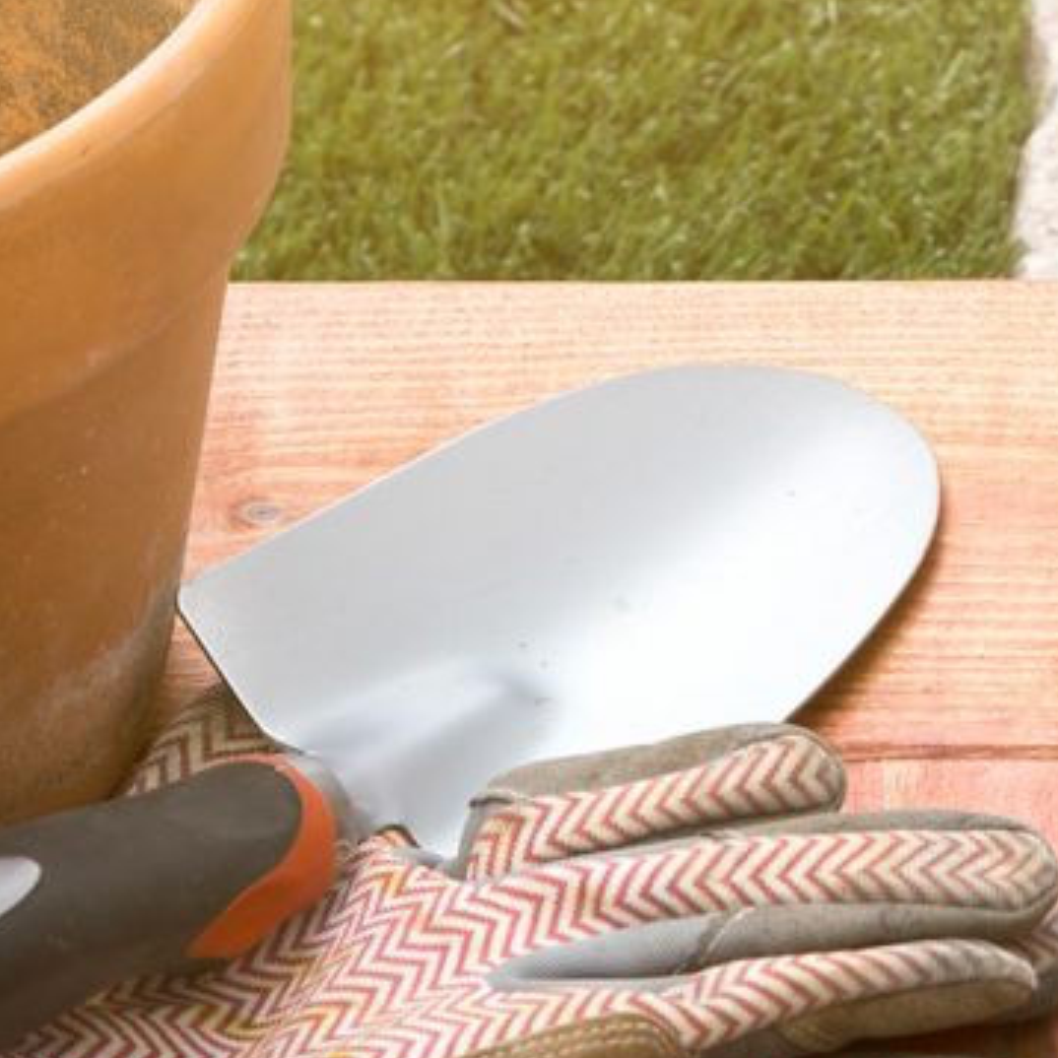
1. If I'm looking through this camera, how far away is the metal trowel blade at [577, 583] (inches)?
35.5
